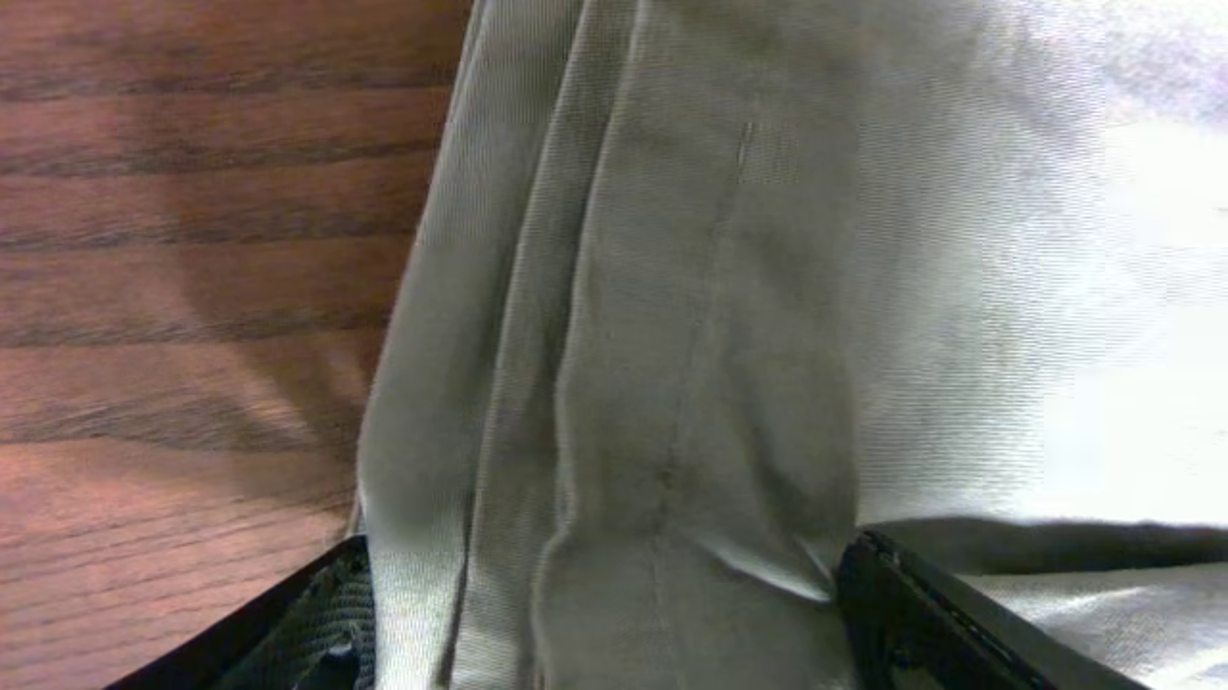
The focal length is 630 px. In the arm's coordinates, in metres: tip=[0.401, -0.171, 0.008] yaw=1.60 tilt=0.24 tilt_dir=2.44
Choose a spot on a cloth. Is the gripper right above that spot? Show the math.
Cloth: at (812, 303)
Going straight down, the gripper lands at: (610, 555)
Gap right in the picture ≈ 0.031 m
Gap up in the picture ≈ 0.040 m
Picture right, in the arm's axes = (cos(yaw), sin(yaw)) = (cos(1.60), sin(1.60)) = (-0.029, 1.000)
Picture up, in the arm's axes = (-sin(yaw), cos(yaw)) = (-1.000, -0.029)
Move = gap right · picture right + gap up · picture up = 0.031 · (-0.029, 1.000) + 0.040 · (-1.000, -0.029) = (-0.041, 0.030) m
Goal = tip + move = (0.401, -0.171) + (-0.041, 0.030) = (0.360, -0.141) m
Length of the move = √((-0.041)² + 0.030²) = 0.051 m
Lined up (within 0.02 m)? 0.051 ≥ 0.02, so no
